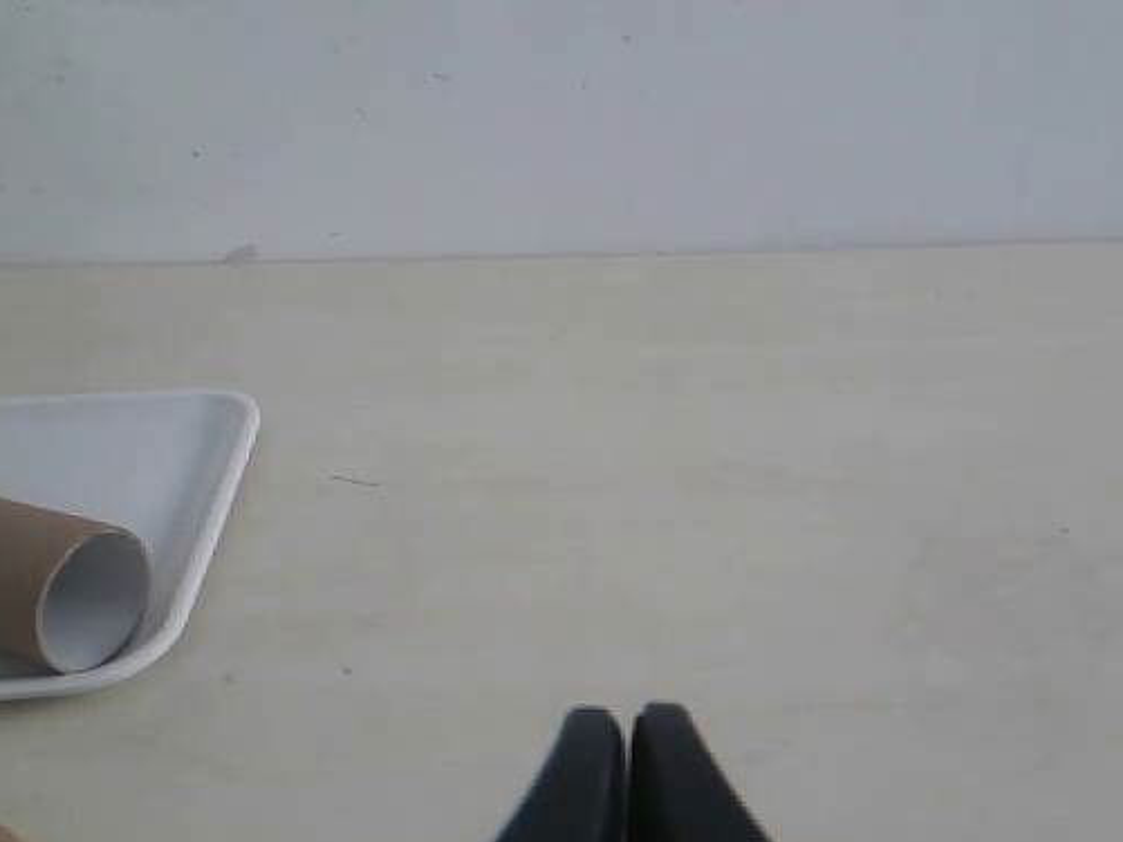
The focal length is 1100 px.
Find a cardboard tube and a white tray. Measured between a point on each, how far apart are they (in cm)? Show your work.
Cardboard tube: pixel (34, 583), depth ~ 35.6 cm
White tray: pixel (142, 460), depth ~ 48.8 cm
Offset across the image ~ 5.0 cm
Depth offset = 48.8 - 35.6 = 13.2 cm
Distance = sqrt(offset across the image**2 + depth offset**2) = sqrt(5.0**2 + 13.2**2) = 14.1 cm
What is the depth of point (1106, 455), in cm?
47.9
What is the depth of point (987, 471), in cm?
47.2
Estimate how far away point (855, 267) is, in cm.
64.8
